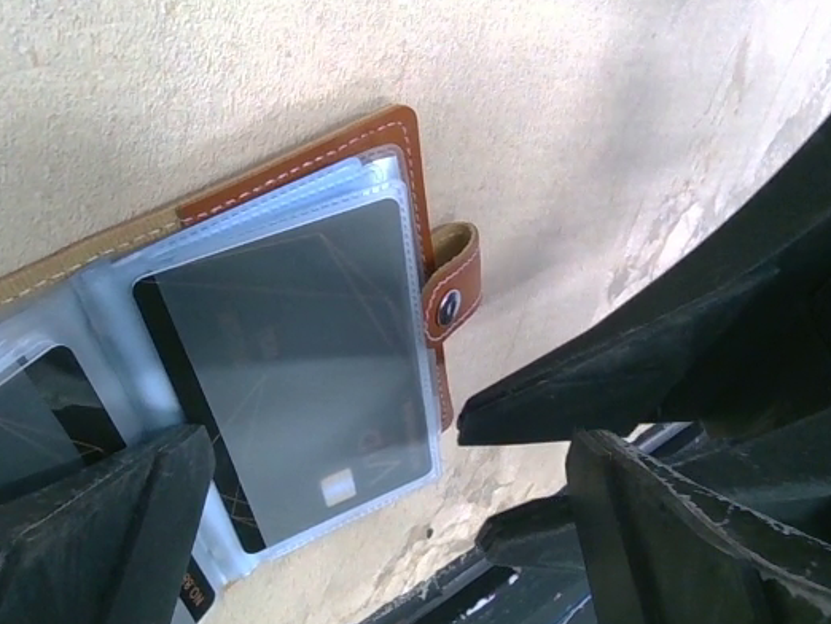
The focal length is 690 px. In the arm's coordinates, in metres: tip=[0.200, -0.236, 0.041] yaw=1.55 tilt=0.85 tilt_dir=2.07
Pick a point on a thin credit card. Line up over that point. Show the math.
Thin credit card: at (282, 319)
Spot straight below the gripper: (322, 402)
Gap right in the picture ≈ -0.010 m
Gap up in the picture ≈ 0.025 m
Picture right, in the arm's axes = (cos(yaw), sin(yaw)) = (cos(1.55), sin(1.55)) = (0.021, 1.000)
Picture up, in the arm's axes = (-sin(yaw), cos(yaw)) = (-1.000, 0.021)
Move = gap right * picture right + gap up * picture up = -0.010 * (0.021, 1.000) + 0.025 * (-1.000, 0.021) = (-0.025, -0.009) m
New position = tip + move = (0.200, -0.236) + (-0.025, -0.009) = (0.175, -0.245) m
Length of the move = sqrt((-0.025)^2 + (-0.009)^2) = 0.027 m
Lined up before the move (within 0.02 m)? 0.027 >= 0.02, so no
